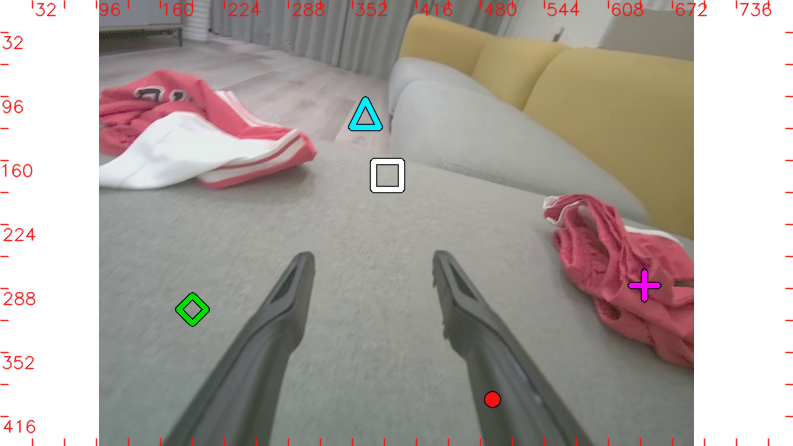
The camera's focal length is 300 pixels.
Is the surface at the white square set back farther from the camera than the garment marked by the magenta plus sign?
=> yes
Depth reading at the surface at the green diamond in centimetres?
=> 15.2cm, roughly.
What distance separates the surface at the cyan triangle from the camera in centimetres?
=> Close to 203.3cm.
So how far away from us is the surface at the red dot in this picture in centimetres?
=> The surface at the red dot sits about 6.2cm away.
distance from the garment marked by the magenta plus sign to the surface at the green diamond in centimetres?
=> Looks like 27.8cm.
